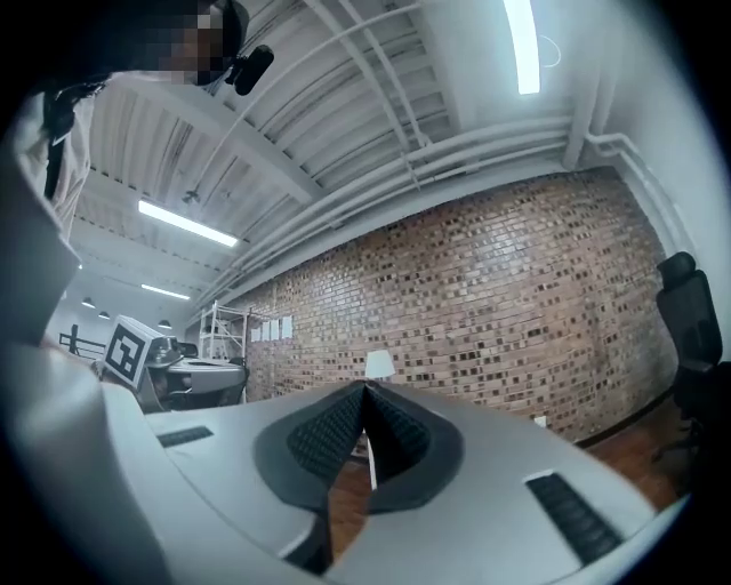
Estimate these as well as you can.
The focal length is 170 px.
240 cm — is pixel (321, 168) closer than that to the camera?
yes
Where along the depth axis is pixel (519, 275), counting from the camera? Reply in plain English.
Depth: 101.3 cm.
With pixel (436, 355) as zero, what's the depth of pixel (306, 333)? Reply in plain English.
Roughly 69.2 cm farther from the camera.
How far away does pixel (430, 387) sit from the point where this was shot? Reply in plain English.
Close to 115.2 cm.
